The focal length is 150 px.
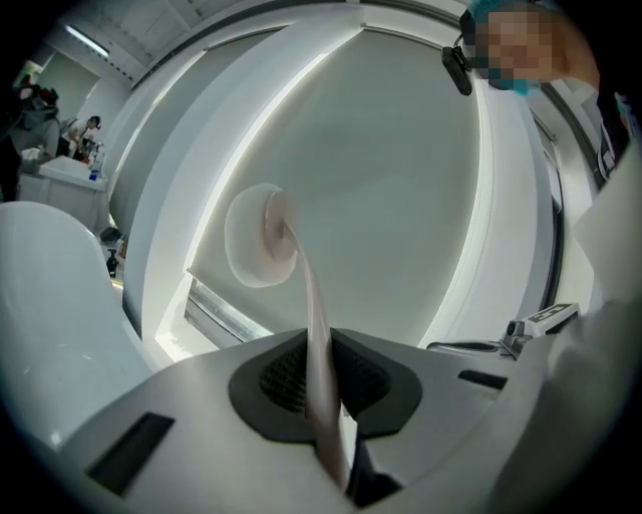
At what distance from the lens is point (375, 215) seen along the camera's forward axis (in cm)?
38.5

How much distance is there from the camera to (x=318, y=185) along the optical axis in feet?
1.335

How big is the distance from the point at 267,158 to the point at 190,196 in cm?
27.7

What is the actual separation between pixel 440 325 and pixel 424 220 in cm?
30.5

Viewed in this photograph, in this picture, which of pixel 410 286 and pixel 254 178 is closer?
pixel 410 286

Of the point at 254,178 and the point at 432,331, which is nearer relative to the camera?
the point at 432,331

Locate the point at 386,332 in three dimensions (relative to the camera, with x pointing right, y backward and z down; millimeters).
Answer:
(182, -377, 211)

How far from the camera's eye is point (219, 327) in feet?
2.053

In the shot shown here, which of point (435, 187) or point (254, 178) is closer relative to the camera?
point (435, 187)

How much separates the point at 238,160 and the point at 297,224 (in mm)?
341

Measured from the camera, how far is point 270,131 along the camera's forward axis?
430 millimetres

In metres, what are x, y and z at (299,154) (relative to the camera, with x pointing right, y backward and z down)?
(-0.068, -0.415, -0.320)

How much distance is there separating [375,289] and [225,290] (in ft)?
1.537

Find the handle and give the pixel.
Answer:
(315, 341)

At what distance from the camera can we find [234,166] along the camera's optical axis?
17.55 inches

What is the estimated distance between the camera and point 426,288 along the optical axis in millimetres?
363

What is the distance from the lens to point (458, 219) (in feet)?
1.145

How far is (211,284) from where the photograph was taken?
0.457 metres
